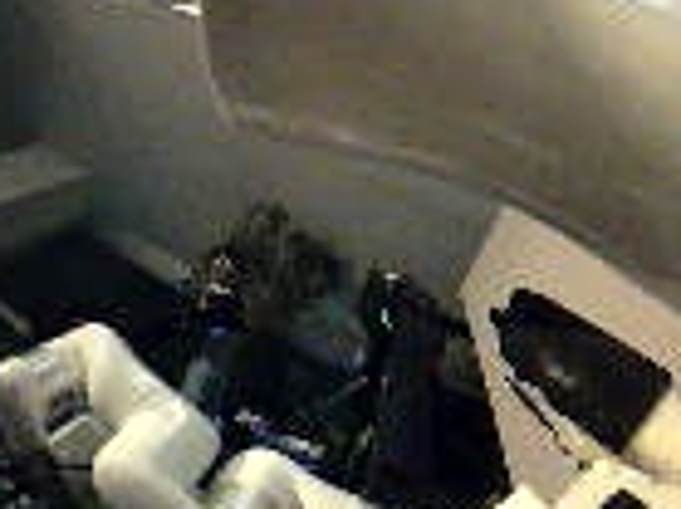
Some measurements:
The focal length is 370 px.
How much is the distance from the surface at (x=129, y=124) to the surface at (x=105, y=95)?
Best guess: 32.2 centimeters.
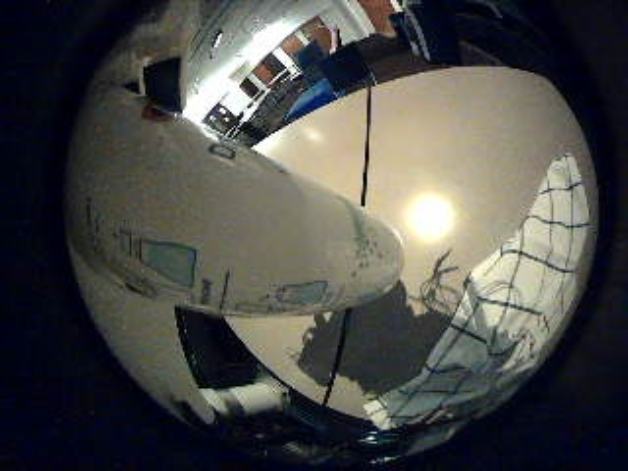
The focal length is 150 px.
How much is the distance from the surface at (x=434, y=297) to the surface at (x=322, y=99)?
Best guess: 189.6 centimeters.
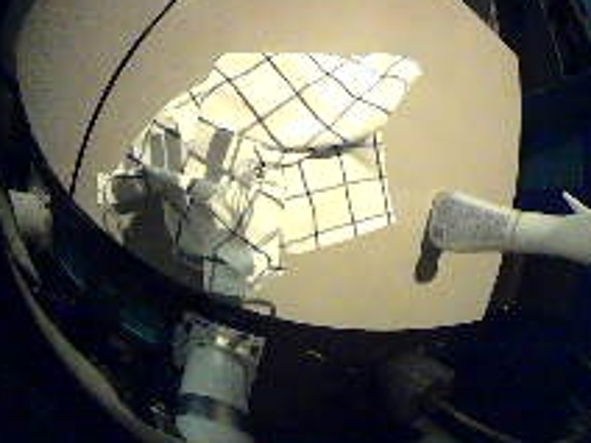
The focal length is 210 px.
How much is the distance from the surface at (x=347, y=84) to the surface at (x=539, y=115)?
Best guess: 134.8 centimeters.
